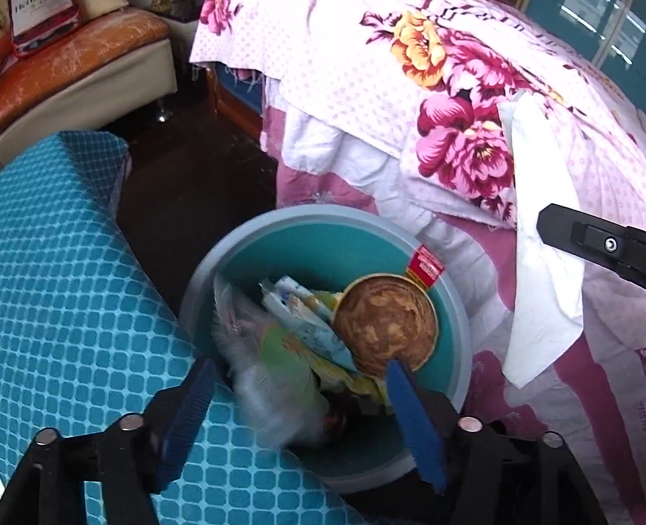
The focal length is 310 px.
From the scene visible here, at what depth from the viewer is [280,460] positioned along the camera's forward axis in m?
0.132

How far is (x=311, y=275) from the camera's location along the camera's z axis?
334mm

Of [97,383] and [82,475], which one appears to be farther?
[97,383]

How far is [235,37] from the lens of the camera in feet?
1.326

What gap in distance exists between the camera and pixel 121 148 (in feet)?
1.100

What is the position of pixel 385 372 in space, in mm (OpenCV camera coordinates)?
(62, 105, 285)

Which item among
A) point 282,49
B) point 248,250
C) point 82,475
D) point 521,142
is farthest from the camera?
point 282,49

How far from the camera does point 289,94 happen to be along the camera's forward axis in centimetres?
37.1

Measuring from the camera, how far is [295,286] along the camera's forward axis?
298 millimetres

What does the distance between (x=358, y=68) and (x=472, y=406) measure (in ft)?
1.810

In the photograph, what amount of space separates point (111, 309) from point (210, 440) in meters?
0.096

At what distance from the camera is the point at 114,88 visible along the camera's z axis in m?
0.678

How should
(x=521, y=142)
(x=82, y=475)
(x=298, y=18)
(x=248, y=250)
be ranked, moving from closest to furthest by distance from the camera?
(x=82, y=475)
(x=521, y=142)
(x=248, y=250)
(x=298, y=18)

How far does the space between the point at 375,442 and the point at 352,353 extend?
93 millimetres

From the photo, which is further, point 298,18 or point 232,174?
point 232,174

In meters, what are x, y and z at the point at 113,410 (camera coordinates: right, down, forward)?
(-0.113, 0.080, 0.127)

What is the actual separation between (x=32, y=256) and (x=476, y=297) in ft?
1.530

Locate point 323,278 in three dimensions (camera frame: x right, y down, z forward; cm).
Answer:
(0.0, 1.7, 34.2)

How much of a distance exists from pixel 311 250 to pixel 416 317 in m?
0.121

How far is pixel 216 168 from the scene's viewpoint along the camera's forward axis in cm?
91.3

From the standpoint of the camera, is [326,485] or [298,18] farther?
[298,18]

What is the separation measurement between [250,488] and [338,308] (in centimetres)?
19.2

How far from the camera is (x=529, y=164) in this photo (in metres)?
0.119
